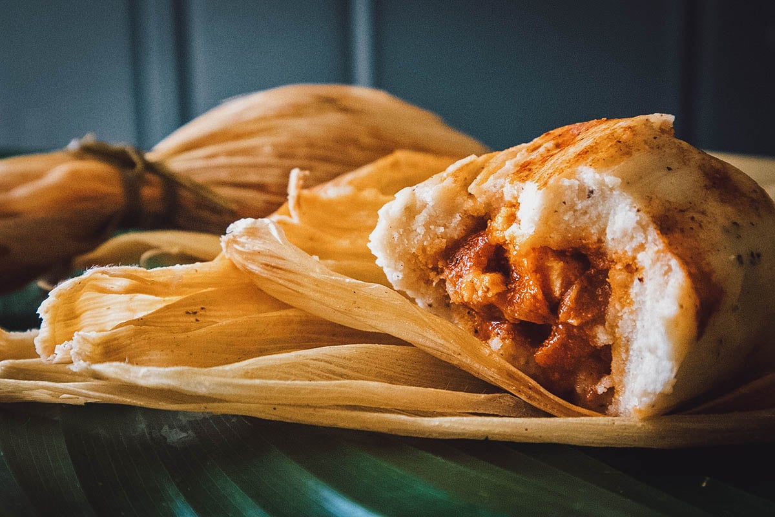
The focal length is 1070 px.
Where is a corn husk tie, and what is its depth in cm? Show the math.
Pixel: (134, 179)
Edges: (67, 146), (232, 216)
Apparent span = sqrt((232 - 67)^2 + (216 - 146)^2) = 179 px
Real span: about 5.7 cm
Distance = focal length * real span / apparent span = 1070 * 5.7 / 179 = 34.1 cm
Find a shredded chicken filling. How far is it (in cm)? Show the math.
Pixel: (538, 311)
Edges: (462, 242), (613, 389)
Apparent span = sqrt((613 - 462)^2 + (389 - 242)^2) = 211 px
Real span: about 3.7 cm
Distance = focal length * real span / apparent span = 1070 * 3.7 / 211 = 18.8 cm
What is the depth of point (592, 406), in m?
0.188
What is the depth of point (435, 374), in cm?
19.9
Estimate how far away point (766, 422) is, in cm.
17.8
